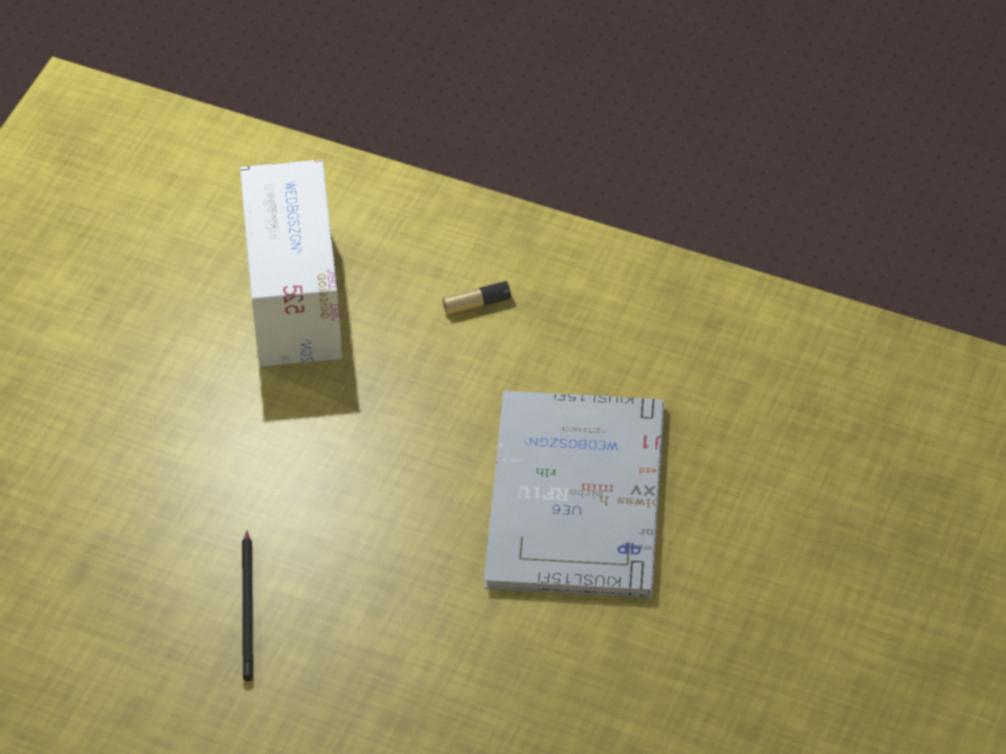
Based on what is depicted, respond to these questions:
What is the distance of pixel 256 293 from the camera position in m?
2.37

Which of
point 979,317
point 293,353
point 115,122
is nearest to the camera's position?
point 293,353

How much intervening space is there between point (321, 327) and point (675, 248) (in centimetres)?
28.6

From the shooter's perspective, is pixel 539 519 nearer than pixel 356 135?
Yes

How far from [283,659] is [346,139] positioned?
4.643ft

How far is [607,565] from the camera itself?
2.29m

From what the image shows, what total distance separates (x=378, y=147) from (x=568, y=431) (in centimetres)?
126.8

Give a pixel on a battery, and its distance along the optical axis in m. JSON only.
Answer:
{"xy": [476, 297], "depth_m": 2.446}

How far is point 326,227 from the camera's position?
7.893 ft

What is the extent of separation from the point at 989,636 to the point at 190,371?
2.015ft

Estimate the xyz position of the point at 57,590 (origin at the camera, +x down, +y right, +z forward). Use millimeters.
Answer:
(149, -311, 2295)

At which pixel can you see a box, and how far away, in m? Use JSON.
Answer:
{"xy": [291, 263], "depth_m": 2.384}

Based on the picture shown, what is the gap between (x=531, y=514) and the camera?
2320 mm

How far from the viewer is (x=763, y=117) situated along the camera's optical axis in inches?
142.11

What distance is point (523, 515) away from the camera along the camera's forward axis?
2.32 meters

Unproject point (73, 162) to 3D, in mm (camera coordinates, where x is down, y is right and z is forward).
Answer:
(-167, -334, 2557)

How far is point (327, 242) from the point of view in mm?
2397

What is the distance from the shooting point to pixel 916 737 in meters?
2.21
